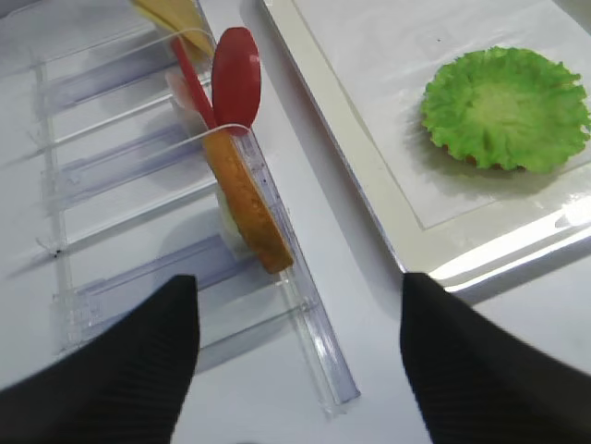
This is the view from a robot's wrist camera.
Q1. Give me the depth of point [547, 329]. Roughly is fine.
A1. 28 cm

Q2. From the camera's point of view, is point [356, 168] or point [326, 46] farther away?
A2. point [326, 46]

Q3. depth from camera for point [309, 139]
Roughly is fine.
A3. 38 cm

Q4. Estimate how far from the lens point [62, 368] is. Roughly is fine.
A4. 7 cm

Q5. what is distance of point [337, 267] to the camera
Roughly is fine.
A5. 32 cm

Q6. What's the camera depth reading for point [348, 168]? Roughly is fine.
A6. 33 cm

